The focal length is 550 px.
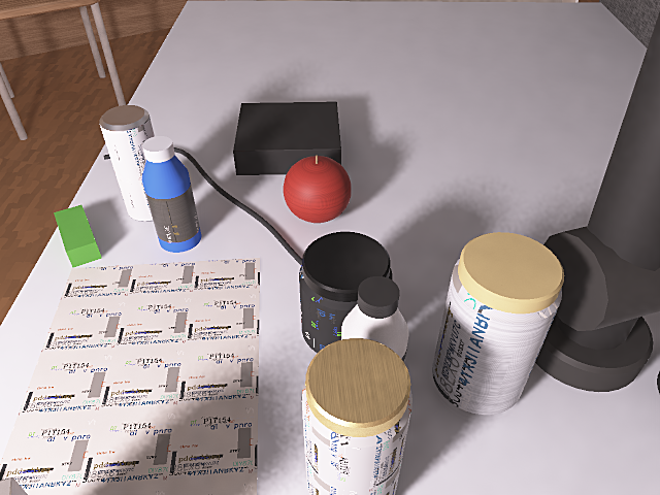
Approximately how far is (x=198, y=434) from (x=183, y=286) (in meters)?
0.18

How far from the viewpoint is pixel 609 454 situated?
459 millimetres

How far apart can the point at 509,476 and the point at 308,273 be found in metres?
0.23

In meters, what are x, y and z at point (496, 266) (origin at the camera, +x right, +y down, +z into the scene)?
(0.124, 0.014, 0.410)

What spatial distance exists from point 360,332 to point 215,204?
0.36 meters

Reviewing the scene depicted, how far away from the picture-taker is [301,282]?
0.49 metres

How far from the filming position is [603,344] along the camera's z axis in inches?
19.28

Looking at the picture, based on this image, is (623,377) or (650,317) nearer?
(623,377)

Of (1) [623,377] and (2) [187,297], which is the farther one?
(2) [187,297]

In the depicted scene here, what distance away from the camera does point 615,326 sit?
0.47m

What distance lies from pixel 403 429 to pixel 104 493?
9.95 inches

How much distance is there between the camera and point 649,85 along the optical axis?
14.27 inches

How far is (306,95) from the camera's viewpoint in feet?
3.02

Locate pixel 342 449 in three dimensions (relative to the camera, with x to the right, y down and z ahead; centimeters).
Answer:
(0.8, 12.3, 33.8)

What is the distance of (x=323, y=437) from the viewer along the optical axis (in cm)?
34.1

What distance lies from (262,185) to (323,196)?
0.454ft

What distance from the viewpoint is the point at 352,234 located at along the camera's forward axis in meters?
0.51

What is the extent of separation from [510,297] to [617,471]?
0.628ft

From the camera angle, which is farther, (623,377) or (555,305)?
(623,377)

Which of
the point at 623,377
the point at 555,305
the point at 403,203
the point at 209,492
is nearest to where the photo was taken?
the point at 555,305

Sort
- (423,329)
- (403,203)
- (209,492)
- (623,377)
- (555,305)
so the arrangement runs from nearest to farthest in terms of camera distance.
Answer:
1. (555,305)
2. (209,492)
3. (623,377)
4. (423,329)
5. (403,203)

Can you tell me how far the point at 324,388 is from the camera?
0.34 meters

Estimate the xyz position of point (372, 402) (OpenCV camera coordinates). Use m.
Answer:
(0.026, 0.094, 0.334)
